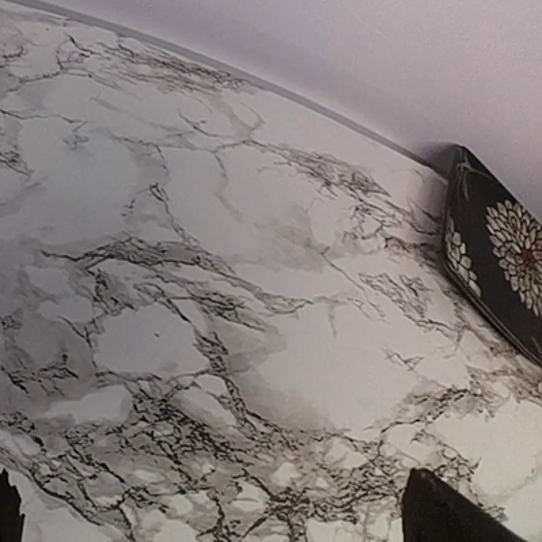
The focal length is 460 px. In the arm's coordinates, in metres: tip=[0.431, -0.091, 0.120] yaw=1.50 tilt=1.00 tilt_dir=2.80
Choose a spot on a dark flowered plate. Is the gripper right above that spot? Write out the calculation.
Dark flowered plate: pixel (510, 265)
Spot straight below the gripper: (117, 502)
Error right in the image ≈ 0.357 m
Error up in the image ≈ 0.184 m
Image right, in the arm's axes = (cos(yaw), sin(yaw)) = (cos(1.50), sin(1.50)) = (0.071, 0.997)
Image up, in the arm's axes = (-sin(yaw), cos(yaw)) = (-0.997, 0.071)
Move = error right × image right + error up × image up = 0.357 × (0.071, 0.997) + 0.184 × (-0.997, 0.071) = (-0.158, 0.369) m
Target = tip + move = (0.431, -0.091) + (-0.158, 0.369) = (0.273, 0.278) m
Length of the move = √((-0.158)² + 0.369²) = 0.401 m
Lined up (within 0.02 m)? 0.401 ≥ 0.02, so no
